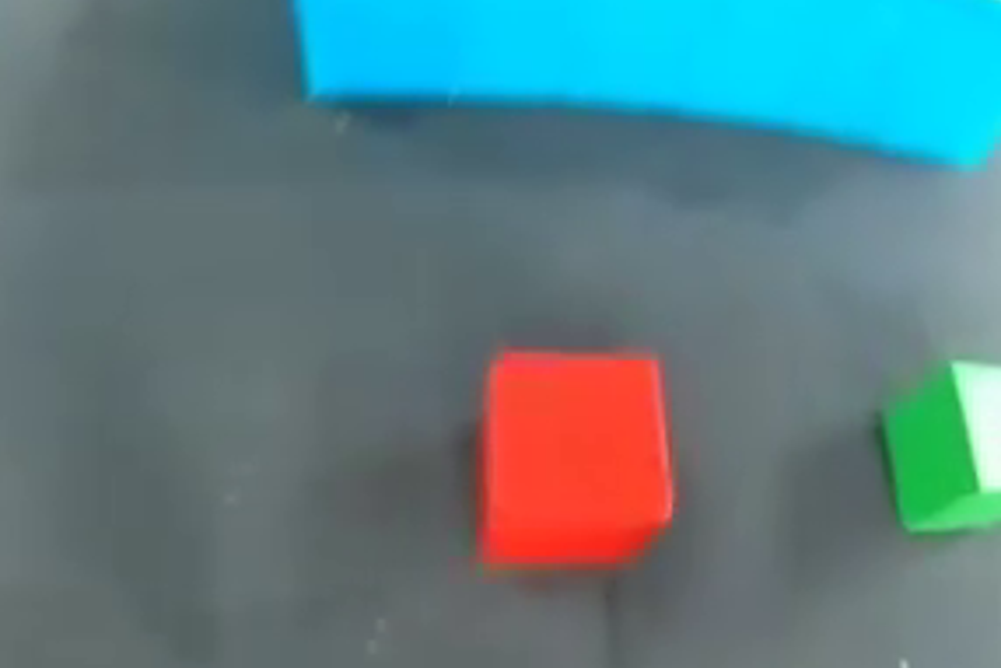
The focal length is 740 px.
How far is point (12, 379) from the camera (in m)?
0.15
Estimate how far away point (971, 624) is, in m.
0.14
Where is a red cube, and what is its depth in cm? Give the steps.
Location: (575, 470)
Edges: (484, 459), (666, 459)
Size in pixels = 666 - 484 = 182 px
Real size ≈ 3.0 cm
Depth = focal length · real size / size in pixels = 740 · 3.0 / 182 = 12.2 cm
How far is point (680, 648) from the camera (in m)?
0.14
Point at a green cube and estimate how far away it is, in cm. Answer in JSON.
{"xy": [964, 435], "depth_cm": 13.1}
